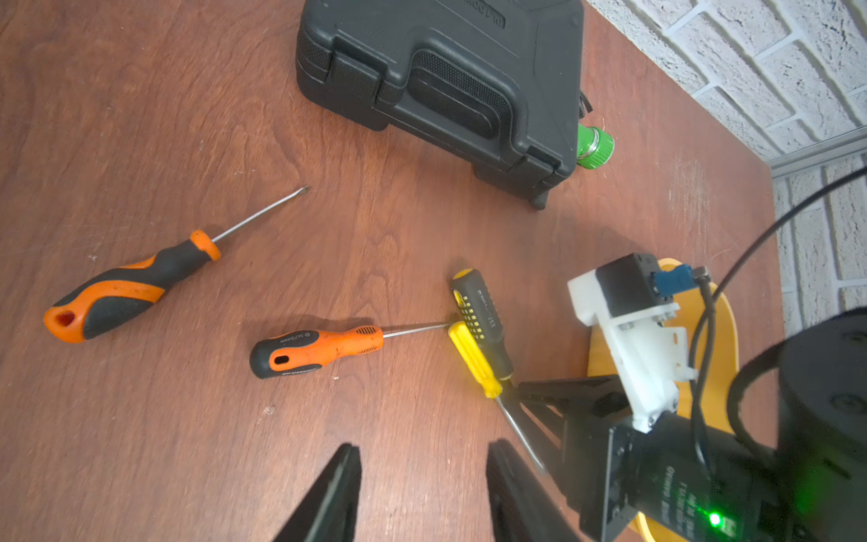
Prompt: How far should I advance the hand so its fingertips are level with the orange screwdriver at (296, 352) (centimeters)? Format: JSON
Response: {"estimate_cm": 8.7}

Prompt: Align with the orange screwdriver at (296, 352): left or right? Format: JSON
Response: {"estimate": "left"}

